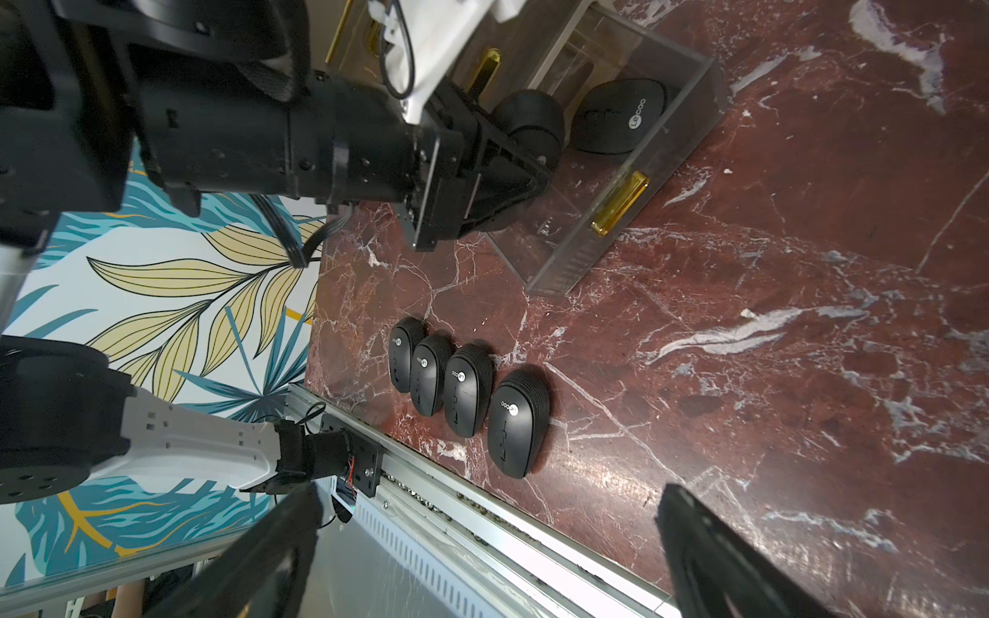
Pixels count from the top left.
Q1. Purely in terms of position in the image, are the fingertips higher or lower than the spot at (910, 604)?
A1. Higher.

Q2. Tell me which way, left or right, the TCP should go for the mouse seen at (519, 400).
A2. right

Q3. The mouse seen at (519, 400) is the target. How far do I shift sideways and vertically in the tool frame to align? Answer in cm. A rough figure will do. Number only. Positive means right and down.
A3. (3, 13)

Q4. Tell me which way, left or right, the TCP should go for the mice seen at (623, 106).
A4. right

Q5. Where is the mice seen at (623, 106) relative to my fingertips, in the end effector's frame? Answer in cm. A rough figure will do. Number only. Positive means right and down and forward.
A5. (11, -10, 25)

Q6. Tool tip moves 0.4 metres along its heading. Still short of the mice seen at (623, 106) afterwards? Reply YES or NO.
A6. NO.

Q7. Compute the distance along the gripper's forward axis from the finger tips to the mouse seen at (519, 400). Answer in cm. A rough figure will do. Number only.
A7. 19

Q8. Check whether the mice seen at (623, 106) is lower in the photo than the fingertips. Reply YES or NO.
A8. NO.

